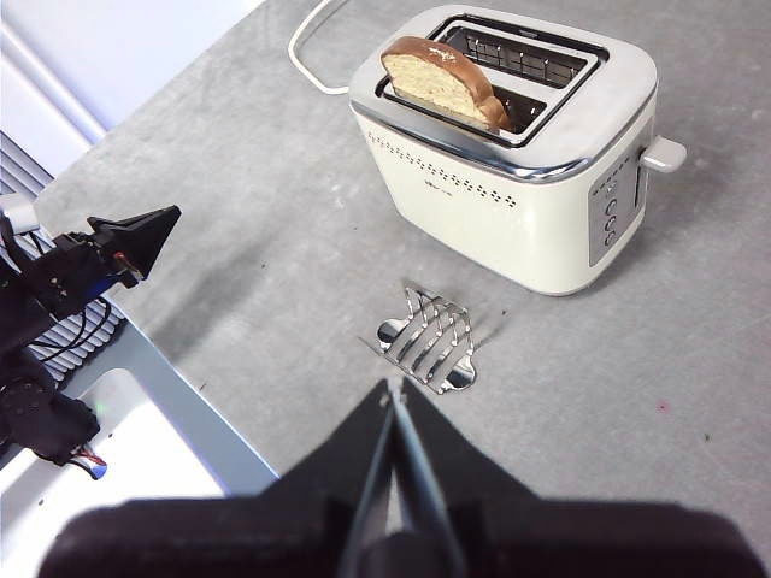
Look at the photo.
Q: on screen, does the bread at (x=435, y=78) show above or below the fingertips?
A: above
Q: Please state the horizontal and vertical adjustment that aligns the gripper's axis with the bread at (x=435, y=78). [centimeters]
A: right: 3.0cm, up: 7.0cm
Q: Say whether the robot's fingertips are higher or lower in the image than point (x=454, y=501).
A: higher
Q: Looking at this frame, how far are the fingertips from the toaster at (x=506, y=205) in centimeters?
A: 32.1cm
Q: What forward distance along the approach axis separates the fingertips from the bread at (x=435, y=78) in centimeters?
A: 33.5cm
